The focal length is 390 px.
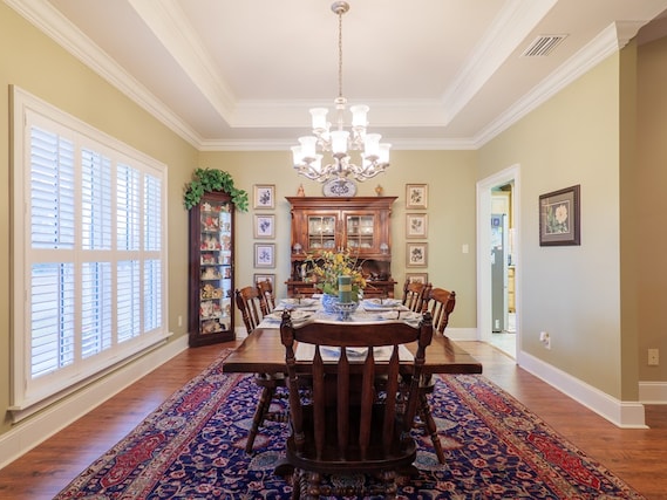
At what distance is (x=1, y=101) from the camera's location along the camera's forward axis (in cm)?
209

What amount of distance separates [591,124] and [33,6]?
12.7 ft

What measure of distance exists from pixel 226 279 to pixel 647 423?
14.3 ft

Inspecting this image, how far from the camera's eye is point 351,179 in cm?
520

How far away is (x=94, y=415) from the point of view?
276 cm

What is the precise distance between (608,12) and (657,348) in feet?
8.18

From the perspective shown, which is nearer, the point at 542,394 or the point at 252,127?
the point at 542,394

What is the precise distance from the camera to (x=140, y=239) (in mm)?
3592

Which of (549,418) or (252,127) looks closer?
(549,418)

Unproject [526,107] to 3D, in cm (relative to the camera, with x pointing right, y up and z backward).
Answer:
(194, 144, -395)

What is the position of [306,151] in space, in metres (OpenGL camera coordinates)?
(-0.21, 0.76, -3.00)

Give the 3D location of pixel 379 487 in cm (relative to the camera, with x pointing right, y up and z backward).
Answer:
(23, -118, -193)

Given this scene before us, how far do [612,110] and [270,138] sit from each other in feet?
12.2

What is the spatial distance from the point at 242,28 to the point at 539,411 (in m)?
3.77

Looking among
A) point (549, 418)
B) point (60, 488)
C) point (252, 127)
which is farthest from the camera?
point (252, 127)

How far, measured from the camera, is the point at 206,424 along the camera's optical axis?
2611 millimetres

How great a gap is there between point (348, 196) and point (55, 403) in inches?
148

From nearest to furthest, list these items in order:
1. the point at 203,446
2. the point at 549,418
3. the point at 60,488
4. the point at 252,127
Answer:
the point at 60,488, the point at 203,446, the point at 549,418, the point at 252,127

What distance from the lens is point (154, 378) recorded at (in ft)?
11.7

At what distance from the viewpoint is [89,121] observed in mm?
2853

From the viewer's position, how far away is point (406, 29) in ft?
10.4

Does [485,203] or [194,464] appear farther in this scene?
[485,203]

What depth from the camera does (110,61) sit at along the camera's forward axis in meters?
3.02
